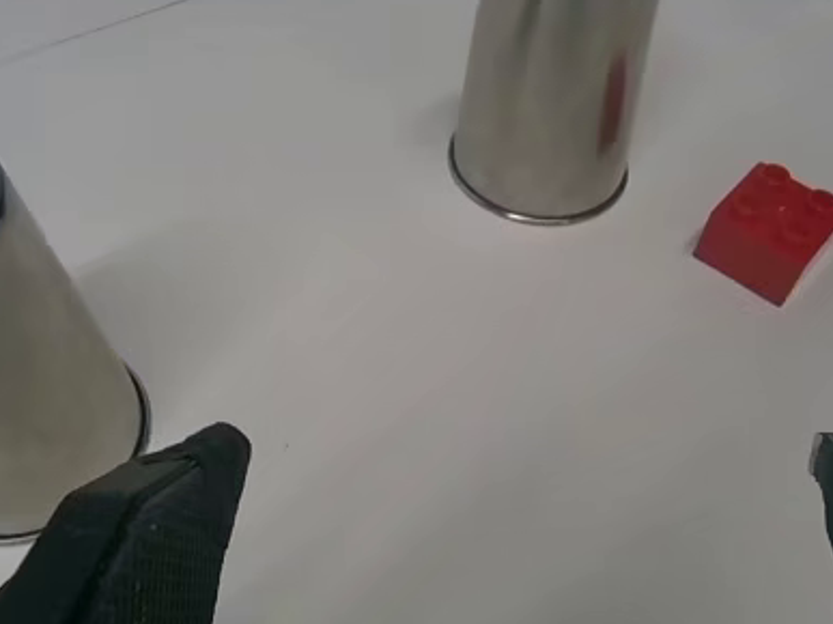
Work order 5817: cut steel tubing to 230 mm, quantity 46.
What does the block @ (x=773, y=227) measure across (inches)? 1.3 inches.
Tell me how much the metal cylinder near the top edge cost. Can't tell from the photo.
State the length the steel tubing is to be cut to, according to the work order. The steel tubing is to be cut to 230 mm.
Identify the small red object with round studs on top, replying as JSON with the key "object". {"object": "toy building brick"}
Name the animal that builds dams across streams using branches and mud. The beaver.
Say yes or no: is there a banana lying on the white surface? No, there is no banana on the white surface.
